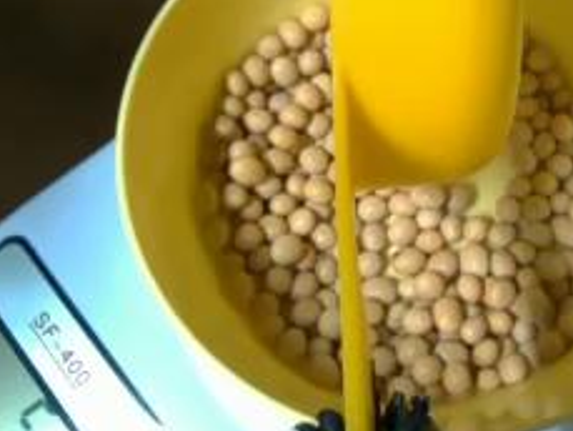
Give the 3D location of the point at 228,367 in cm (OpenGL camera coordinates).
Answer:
(-1.0, -2.7, -14.6)

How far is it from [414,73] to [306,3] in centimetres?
7.0

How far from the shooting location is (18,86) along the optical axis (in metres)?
0.26

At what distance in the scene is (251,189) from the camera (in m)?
0.18

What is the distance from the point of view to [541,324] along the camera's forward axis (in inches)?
6.88

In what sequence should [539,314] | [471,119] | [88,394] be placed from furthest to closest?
[88,394]
[539,314]
[471,119]

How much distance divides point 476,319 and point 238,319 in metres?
0.05

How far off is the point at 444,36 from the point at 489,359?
0.08m

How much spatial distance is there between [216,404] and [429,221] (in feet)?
0.23

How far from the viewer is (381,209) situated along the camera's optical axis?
0.18 metres

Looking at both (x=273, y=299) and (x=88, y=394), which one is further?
(x=88, y=394)

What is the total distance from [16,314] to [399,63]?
13.3 cm

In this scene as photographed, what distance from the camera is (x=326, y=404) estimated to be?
0.16 meters

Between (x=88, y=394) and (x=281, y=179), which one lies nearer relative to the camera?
(x=281, y=179)

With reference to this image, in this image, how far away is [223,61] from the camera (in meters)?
0.18

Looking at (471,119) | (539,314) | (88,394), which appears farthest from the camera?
(88,394)

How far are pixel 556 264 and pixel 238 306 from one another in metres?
0.07

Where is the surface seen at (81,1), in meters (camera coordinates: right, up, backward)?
(-0.066, 0.070, -0.268)

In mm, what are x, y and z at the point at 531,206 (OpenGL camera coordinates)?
(57, 2, -185)

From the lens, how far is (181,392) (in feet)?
0.67

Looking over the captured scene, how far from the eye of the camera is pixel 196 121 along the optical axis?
0.591ft

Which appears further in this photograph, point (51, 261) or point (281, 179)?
point (51, 261)

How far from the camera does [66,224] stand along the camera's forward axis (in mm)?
220
